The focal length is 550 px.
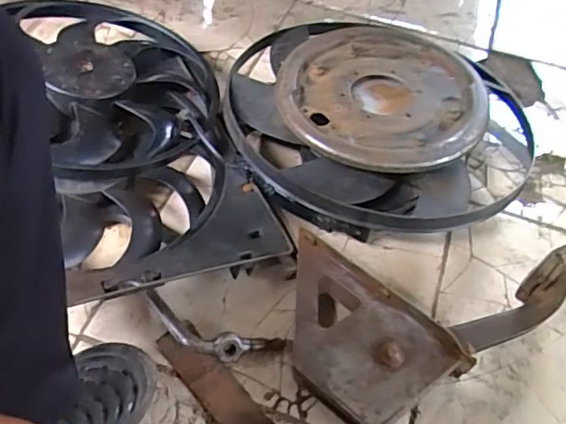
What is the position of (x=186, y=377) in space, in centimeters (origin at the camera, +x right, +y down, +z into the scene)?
(-11.1, 19.0, 62.7)

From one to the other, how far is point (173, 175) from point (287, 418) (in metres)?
0.350

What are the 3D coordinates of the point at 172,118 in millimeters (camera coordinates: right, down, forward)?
(-157, -132, 773)

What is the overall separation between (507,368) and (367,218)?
0.243 metres

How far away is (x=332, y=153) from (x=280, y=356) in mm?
257

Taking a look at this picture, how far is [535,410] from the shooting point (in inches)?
24.39

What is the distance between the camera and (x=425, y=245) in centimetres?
74.6

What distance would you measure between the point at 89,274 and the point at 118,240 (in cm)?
14.1

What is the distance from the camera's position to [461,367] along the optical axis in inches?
23.82

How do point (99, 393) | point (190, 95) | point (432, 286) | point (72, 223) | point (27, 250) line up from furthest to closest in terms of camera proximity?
point (190, 95) → point (432, 286) → point (72, 223) → point (99, 393) → point (27, 250)

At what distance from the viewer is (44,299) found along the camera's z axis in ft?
1.471

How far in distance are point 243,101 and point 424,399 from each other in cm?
45.3

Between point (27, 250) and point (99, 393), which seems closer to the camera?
point (27, 250)

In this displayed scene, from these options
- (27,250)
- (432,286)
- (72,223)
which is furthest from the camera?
(432,286)

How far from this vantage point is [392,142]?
0.694 metres

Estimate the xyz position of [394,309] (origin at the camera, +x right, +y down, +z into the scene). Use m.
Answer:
(0.125, 0.109, 0.608)

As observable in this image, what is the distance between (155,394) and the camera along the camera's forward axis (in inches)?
24.24

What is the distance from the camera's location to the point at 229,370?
63.6 cm

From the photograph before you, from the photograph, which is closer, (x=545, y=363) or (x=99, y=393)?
(x=99, y=393)

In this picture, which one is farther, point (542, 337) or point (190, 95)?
point (190, 95)

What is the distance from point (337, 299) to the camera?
26.27 inches

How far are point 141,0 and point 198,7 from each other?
0.362 feet

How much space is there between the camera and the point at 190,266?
2.056ft
